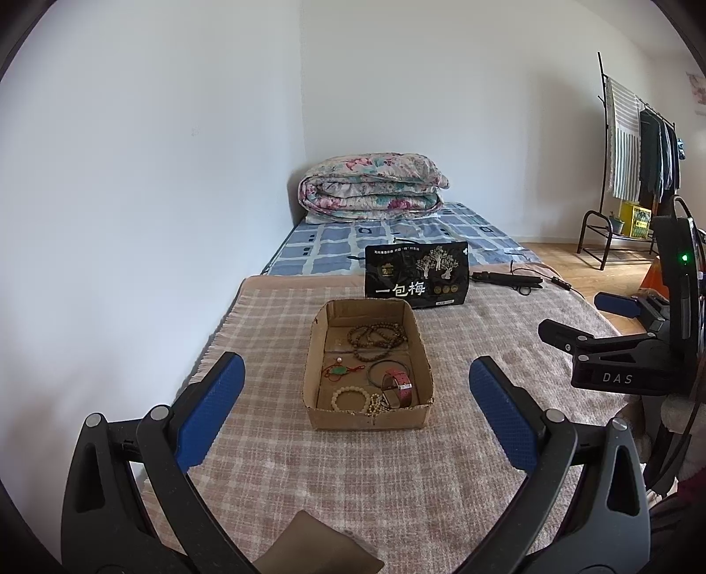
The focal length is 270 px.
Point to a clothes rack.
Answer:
(636, 163)

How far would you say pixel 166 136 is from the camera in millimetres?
353

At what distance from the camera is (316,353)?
443mm

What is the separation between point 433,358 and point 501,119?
1861mm

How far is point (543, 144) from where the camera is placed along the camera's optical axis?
4.993 ft

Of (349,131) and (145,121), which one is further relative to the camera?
(349,131)

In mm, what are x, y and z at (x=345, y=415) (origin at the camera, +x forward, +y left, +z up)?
(309, 11, -170)

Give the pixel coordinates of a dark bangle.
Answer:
(384, 368)

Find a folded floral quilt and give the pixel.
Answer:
[371,187]

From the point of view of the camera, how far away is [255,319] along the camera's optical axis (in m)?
0.60

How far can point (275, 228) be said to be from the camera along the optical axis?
3.476ft

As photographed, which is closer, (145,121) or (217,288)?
(145,121)

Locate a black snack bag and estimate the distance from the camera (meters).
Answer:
(416, 275), 0.587 meters

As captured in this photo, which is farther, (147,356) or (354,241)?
(354,241)

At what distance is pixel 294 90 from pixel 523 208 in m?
1.81

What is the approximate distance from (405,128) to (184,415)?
1848 millimetres

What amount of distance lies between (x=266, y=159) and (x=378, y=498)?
3.408ft

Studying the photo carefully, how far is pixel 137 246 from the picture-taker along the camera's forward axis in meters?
0.32

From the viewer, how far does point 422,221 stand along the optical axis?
4.264 feet

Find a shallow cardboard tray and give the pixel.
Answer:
(367,416)

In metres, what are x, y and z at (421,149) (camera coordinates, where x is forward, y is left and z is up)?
(1.620, -0.445, 0.853)

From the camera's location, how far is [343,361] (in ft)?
1.53

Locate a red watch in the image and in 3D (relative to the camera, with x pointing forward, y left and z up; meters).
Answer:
[399, 387], at (0.339, -0.060, -0.145)
